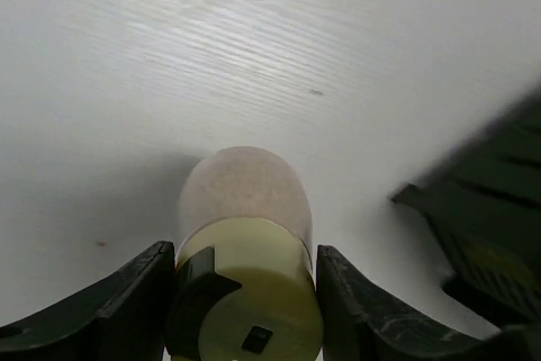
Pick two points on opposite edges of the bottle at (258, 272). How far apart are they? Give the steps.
Physical size: about 3.9 cm
Endpoints: (178, 272), (310, 272)
Size in pixels = 310 - 178 = 132 px
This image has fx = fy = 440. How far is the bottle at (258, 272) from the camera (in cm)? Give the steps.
Depth = focal length * physical size / size in pixels = 440 * 3.9 / 132 = 13.0 cm
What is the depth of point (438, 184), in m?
0.32
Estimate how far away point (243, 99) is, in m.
0.30
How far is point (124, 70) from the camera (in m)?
0.27
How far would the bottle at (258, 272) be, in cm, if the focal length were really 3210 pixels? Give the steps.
Depth = focal length * physical size / size in pixels = 3210 * 3.9 / 132 = 94.8 cm
